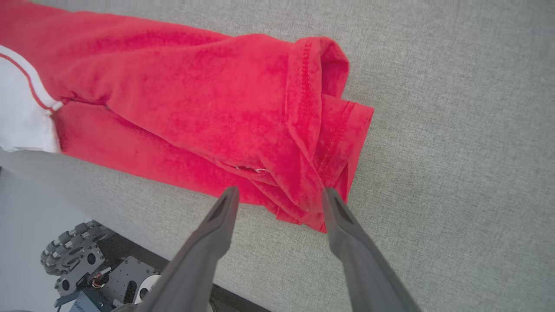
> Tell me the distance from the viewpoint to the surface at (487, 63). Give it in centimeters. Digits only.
14.7
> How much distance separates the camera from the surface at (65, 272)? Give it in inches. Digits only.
17.7
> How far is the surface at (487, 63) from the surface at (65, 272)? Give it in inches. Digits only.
30.0
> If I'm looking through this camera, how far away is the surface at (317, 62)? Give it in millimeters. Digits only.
131
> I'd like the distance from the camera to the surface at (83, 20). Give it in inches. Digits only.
7.9
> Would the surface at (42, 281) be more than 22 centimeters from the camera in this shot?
yes
